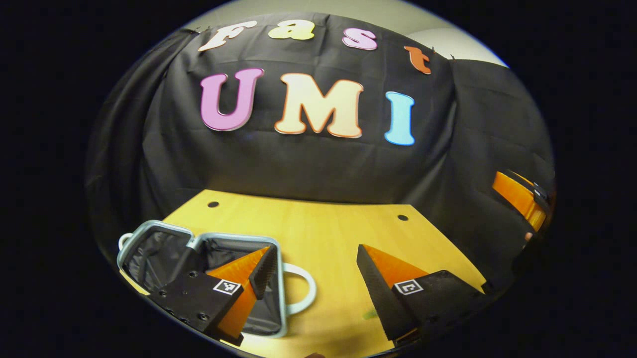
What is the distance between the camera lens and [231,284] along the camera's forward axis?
63 mm

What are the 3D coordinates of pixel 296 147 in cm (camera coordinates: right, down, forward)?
(-8.5, -15.2, 60.4)

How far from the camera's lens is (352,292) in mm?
268

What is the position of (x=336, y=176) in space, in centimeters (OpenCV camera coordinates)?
(7.9, -2.6, 67.5)

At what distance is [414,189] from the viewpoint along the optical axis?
2.369ft

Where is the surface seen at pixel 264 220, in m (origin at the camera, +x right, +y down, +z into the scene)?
(-0.188, 0.153, 0.515)

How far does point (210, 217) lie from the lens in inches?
18.61

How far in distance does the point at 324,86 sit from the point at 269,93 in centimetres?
21.1

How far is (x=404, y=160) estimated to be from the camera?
65.7 centimetres

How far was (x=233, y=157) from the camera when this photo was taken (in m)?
0.599

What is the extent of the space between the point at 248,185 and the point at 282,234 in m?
0.335

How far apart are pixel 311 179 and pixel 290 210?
0.173 m

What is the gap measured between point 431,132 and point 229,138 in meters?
0.933

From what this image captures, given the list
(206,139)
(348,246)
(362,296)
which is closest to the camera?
(362,296)

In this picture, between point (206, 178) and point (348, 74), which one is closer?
point (348, 74)

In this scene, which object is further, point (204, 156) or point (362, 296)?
point (204, 156)

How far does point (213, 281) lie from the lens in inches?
2.39

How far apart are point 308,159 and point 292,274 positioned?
47.3cm

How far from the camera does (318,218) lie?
0.569 metres

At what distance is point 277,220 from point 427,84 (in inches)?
40.10

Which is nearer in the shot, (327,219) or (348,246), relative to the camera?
(348,246)

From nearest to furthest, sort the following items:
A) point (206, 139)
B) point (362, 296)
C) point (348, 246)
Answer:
point (362, 296)
point (348, 246)
point (206, 139)

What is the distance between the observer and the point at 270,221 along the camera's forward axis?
518 mm
